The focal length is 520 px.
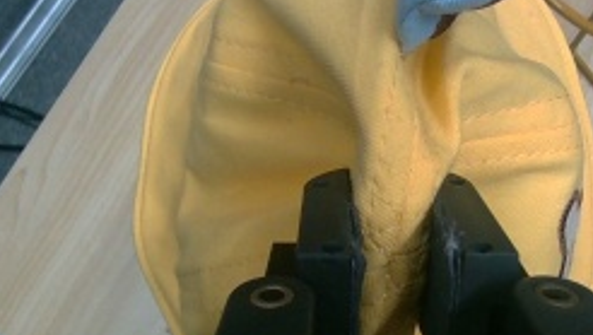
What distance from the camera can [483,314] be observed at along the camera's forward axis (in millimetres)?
78

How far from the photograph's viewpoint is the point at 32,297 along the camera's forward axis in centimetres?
42.4

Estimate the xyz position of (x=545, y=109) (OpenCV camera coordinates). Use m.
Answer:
(0.064, -0.015, 0.129)

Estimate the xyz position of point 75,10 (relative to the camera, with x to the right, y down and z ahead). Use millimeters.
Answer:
(-490, -349, 1219)

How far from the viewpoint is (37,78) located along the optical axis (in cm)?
120.4

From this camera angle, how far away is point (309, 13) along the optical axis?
0.11m

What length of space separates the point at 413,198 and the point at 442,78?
24mm

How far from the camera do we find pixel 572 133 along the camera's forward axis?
13.0 centimetres

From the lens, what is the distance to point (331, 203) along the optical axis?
0.312 ft

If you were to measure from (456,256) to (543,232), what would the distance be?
6.4cm

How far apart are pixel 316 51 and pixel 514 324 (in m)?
0.07

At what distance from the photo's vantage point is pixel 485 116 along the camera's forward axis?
0.13 m

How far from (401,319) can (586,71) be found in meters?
0.35

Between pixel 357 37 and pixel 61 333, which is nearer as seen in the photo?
pixel 357 37

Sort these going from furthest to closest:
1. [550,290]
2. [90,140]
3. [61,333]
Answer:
[90,140], [61,333], [550,290]

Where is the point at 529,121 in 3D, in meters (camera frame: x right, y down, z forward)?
(0.059, -0.012, 0.129)

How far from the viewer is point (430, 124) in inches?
3.69

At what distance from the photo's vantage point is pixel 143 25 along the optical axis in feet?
1.50

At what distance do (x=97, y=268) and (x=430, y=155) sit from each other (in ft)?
1.25

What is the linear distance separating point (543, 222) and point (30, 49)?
130.4cm

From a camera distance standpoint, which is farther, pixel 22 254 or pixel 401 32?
pixel 22 254

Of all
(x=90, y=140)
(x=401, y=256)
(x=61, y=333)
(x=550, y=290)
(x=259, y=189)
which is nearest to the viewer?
(x=550, y=290)

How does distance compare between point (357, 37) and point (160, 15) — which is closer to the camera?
point (357, 37)
